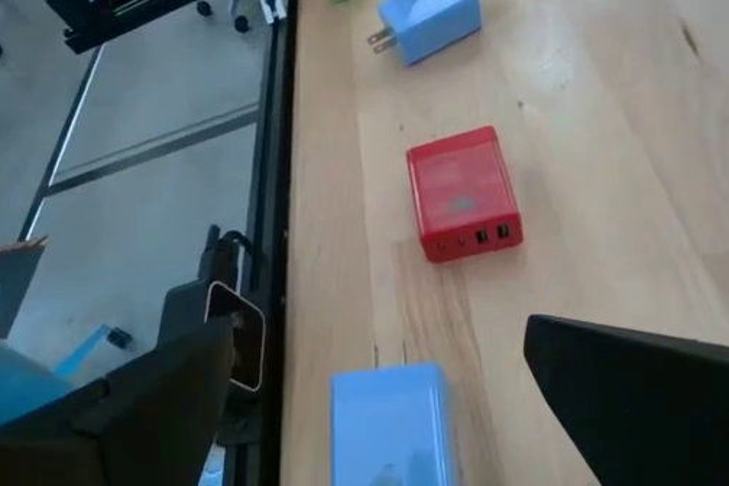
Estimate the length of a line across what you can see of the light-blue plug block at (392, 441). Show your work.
Real span ≈ 4.5 cm
Edge pixels: (331, 441), (452, 441)
Span in the image = 452 − 331 = 121 px
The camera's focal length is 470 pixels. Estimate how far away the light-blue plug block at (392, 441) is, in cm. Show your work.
Distance = focal length × real span / span in the image = 470 × 4.5 / 121 = 17.5 cm
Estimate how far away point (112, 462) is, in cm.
6.1
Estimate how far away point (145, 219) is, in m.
1.639
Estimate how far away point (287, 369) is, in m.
0.239
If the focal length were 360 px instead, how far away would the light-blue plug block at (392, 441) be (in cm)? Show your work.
Distance = focal length × real span / span in the image = 360 × 4.5 / 121 = 13.4 cm
